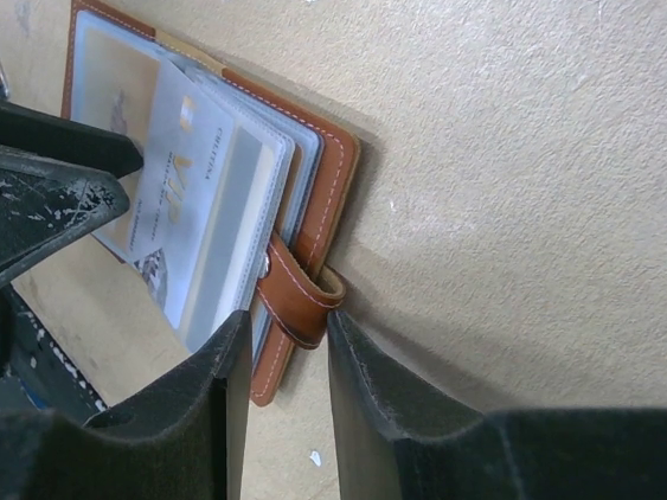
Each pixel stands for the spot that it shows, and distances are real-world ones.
spatial distance pixel (442, 197) to pixel (648, 350):
5.7 centimetres
3D distance between pixel (589, 241) and pixel (591, 156):
1.8 centimetres
depth at pixel (442, 197):
13.6 centimetres
pixel (660, 120) camera depth:
10.6 centimetres
pixel (90, 42) vs pixel (591, 156) closest:
pixel (591, 156)
pixel (648, 350) observed depth:
11.5 centimetres
pixel (156, 165)/pixel (589, 241) farther from lens:
pixel (156, 165)
